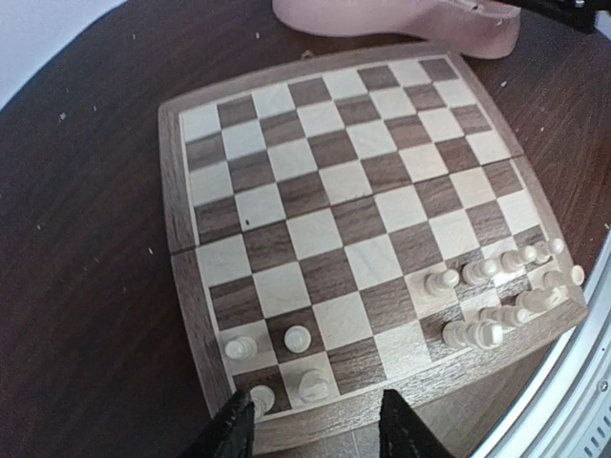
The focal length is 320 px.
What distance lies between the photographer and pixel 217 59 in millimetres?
293

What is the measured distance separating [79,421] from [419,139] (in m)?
0.36

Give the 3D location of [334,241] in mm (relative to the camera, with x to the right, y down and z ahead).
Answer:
(13, 2, 207)

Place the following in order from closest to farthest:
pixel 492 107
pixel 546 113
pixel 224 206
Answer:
1. pixel 224 206
2. pixel 492 107
3. pixel 546 113

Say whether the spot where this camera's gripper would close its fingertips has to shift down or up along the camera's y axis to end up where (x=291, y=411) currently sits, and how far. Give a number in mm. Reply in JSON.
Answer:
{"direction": "down", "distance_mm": 53}

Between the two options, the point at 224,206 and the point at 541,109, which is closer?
the point at 224,206

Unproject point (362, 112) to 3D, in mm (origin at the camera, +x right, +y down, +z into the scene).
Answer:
(38, -99, 237)

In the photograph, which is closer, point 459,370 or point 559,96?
point 459,370

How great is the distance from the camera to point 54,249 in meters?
0.24

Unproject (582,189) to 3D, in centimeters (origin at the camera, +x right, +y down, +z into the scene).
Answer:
(26.8, -4.9, 24.1)

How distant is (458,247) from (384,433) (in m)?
0.15

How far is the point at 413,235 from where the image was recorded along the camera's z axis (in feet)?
0.68

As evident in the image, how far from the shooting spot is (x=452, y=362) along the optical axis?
0.18 m

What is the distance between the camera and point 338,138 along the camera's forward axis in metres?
0.23

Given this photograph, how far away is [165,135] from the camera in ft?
0.78

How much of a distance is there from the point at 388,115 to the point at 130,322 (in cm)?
26.0

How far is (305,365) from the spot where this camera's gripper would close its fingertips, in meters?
0.10

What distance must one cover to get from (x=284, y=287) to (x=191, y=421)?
125mm

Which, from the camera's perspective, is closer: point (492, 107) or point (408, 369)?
point (408, 369)

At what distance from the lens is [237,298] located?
0.20 metres

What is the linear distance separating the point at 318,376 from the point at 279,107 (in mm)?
198

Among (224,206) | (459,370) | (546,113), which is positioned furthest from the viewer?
(546,113)

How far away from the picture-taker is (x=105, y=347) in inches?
8.39

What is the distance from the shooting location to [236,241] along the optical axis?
20.9cm

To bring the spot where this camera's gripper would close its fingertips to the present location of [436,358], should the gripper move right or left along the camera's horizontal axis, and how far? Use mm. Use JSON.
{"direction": "right", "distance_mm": 77}

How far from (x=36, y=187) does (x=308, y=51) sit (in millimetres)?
330

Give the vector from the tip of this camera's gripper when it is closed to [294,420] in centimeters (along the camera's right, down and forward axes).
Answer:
(-1.3, 5.9, 8.3)
